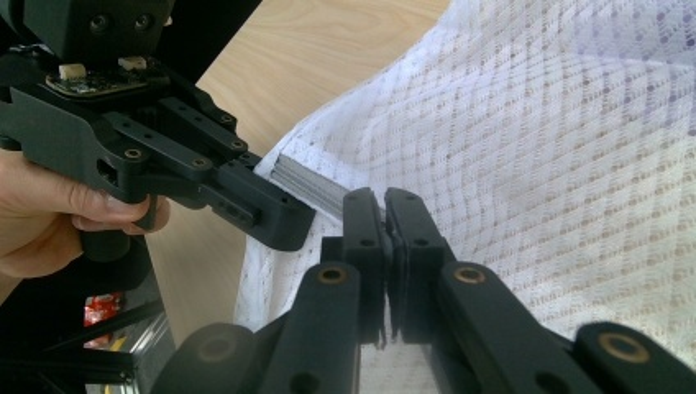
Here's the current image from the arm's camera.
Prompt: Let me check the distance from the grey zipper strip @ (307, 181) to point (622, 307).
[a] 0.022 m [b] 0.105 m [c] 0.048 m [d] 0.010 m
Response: [b]

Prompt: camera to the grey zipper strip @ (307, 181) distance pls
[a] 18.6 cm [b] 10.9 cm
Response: [b]

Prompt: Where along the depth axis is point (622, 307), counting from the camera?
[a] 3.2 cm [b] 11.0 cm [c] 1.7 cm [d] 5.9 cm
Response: [b]

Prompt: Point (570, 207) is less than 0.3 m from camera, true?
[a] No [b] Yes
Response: [b]

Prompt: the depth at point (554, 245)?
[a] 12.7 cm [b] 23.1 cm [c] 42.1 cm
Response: [a]

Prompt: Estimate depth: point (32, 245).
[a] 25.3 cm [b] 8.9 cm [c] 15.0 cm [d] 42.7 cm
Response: [c]

